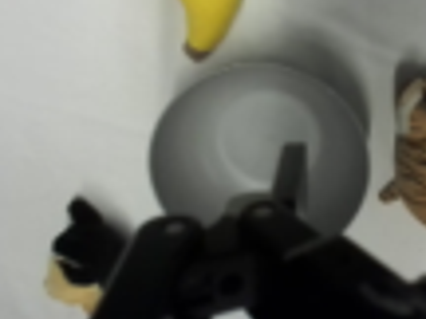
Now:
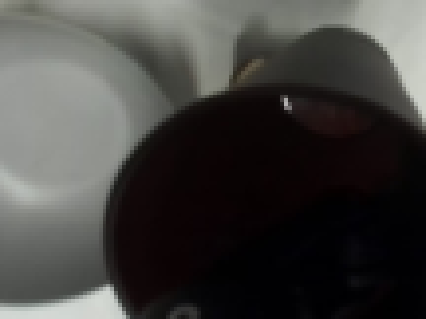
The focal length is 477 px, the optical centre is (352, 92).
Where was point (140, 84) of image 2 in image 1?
[329, 105]
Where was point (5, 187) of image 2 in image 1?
[240, 184]
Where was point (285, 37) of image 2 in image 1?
out of view
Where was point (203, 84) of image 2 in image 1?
[372, 101]
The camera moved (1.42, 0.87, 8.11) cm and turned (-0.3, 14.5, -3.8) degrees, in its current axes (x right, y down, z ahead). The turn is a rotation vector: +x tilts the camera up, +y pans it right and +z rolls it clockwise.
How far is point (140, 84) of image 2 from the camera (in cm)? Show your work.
In image 1: (329, 105)
Lens distortion: small
Corrected for the turn = (329, 105) rotated by (0.3, -14.5, 3.8) degrees = (203, 97)
Parallax in x = 203 - 140 = 63 px
Pixels from centre = 203 - 352 = -149 px
Depth = (focal length × move right - pixels from centre × move ahead) / parallax = (477 × 1.42 - (-149) × 8.11) / 63 = (677.34 - (-1208.39)) / 63 = 1885.73 / 63 = 29.9 cm
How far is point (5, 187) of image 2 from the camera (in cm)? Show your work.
In image 1: (240, 184)
Lens distortion: small
Corrected for the turn = (240, 184) rotated by (0.3, -14.5, 3.8) degrees = (95, 178)
Parallax in x = 95 - 5 = 90 px
Pixels from centre = 95 - 352 = -257 px
Depth = (focal length × move right - pixels from centre × move ahead) / parallax = (477 × 1.42 - (-257) × 8.11) / 90 = (677.34 - (-2084.27)) / 90 = 2761.61 / 90 = 30.7 cm
